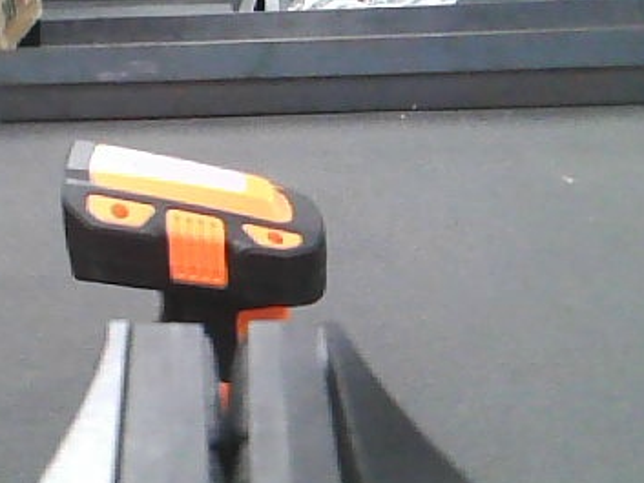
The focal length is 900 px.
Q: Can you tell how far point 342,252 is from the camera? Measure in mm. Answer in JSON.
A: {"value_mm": 664}
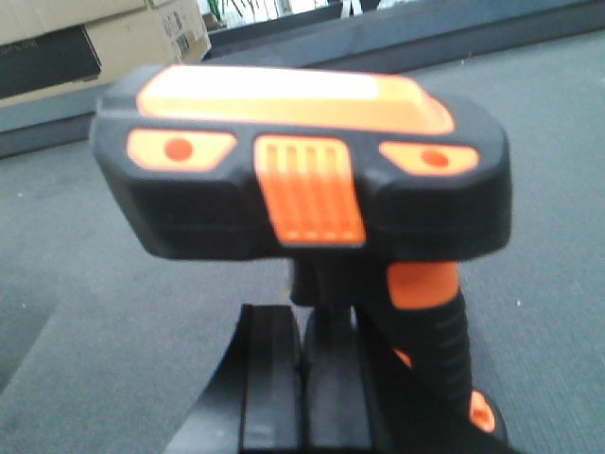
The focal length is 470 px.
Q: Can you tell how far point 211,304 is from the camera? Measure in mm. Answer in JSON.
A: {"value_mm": 348}
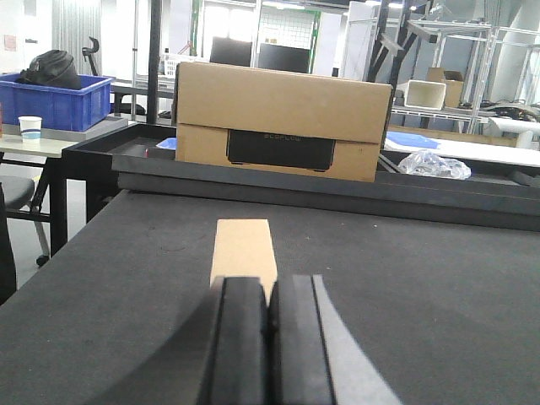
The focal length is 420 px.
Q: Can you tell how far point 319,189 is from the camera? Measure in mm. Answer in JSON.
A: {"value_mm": 959}
